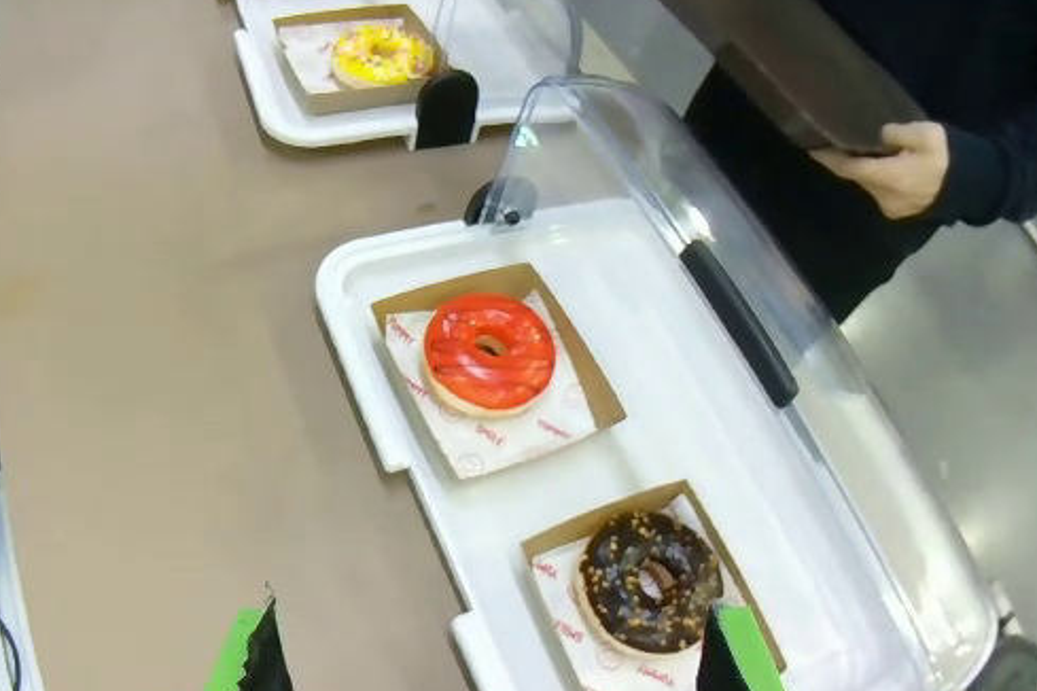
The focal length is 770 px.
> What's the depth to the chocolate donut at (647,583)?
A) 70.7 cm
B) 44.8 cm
B) 44.8 cm
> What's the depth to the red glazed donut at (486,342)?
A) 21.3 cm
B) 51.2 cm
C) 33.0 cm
B) 51.2 cm
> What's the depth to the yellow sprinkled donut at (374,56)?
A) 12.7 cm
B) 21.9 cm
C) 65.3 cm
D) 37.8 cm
C) 65.3 cm
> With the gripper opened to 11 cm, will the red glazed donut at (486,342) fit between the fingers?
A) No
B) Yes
B) Yes
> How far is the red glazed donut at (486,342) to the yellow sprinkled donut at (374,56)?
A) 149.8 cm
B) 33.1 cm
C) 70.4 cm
B) 33.1 cm
